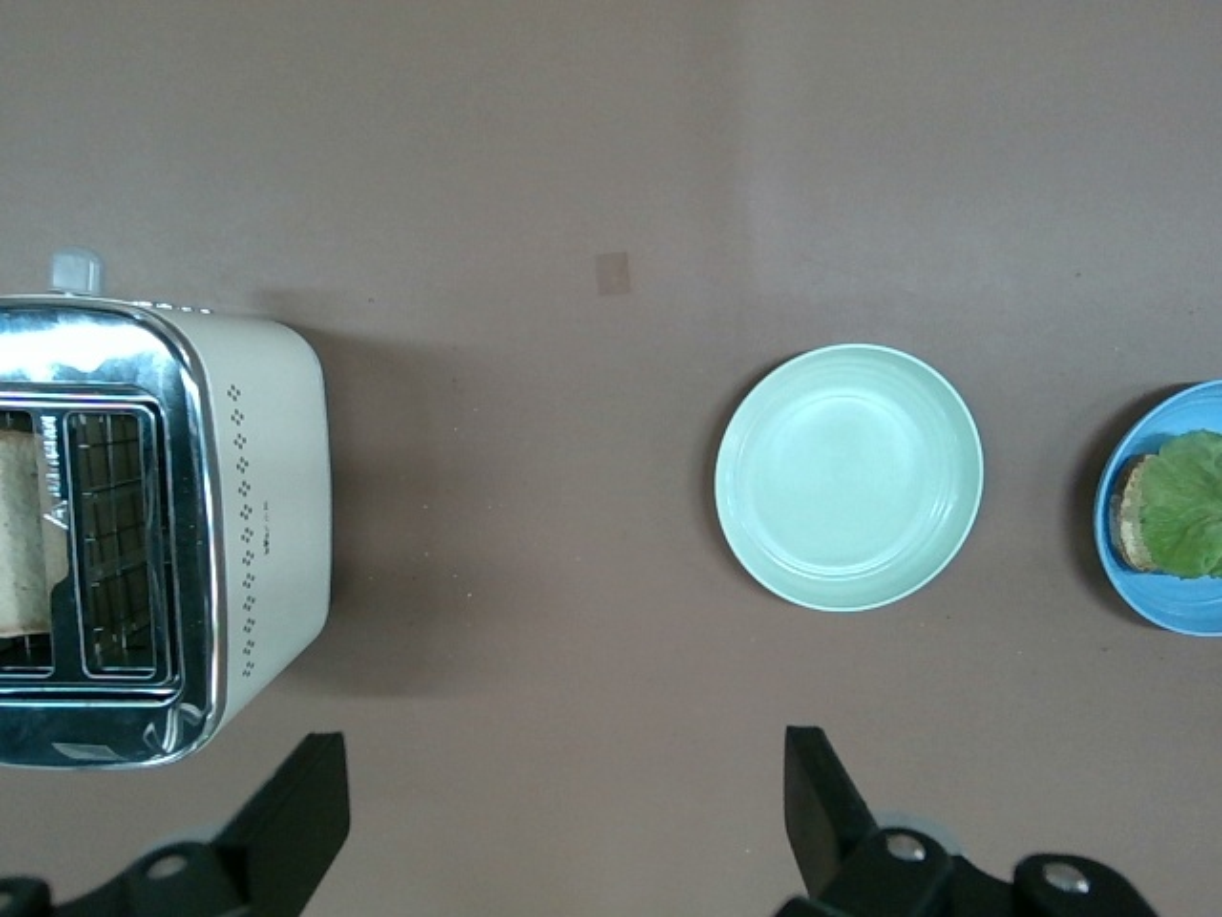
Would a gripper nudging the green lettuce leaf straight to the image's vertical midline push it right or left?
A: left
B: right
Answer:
A
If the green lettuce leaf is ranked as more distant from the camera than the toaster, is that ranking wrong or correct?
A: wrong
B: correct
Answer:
B
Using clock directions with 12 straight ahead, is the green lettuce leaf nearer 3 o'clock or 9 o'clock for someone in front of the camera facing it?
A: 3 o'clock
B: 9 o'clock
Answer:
B
